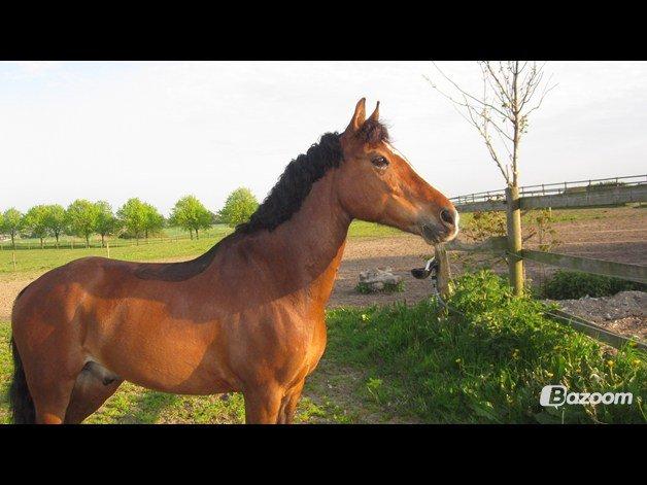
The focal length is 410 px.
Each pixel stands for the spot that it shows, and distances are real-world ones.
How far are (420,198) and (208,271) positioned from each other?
1468mm

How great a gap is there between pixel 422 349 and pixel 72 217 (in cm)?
6275

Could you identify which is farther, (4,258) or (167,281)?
(4,258)

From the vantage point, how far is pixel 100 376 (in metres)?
2.93

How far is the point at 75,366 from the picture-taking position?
2.67 m

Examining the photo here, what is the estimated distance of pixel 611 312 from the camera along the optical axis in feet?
20.7

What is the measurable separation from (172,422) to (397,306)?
164 inches

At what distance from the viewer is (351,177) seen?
2.65 metres

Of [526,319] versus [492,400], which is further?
[526,319]

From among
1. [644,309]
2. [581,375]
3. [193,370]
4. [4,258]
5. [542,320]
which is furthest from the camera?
[4,258]

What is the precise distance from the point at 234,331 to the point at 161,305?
50cm

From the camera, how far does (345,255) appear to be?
19.7 metres

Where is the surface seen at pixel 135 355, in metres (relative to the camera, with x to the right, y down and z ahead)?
(-1.18, 0.71, 2.58)

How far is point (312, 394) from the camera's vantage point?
5.00m

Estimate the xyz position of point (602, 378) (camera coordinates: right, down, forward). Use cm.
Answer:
(222, 108, 326)

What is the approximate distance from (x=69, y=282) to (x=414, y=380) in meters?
3.72

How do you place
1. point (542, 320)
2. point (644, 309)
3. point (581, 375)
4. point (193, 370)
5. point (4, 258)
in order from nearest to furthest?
point (193, 370)
point (581, 375)
point (542, 320)
point (644, 309)
point (4, 258)

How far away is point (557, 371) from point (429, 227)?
2.10 meters

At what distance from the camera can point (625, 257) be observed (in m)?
10.4

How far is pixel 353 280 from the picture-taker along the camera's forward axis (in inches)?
498

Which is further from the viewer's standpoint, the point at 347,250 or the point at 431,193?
the point at 347,250

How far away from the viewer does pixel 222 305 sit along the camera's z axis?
2570 millimetres

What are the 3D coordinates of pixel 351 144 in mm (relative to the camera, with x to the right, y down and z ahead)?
(186, -643, 2688)
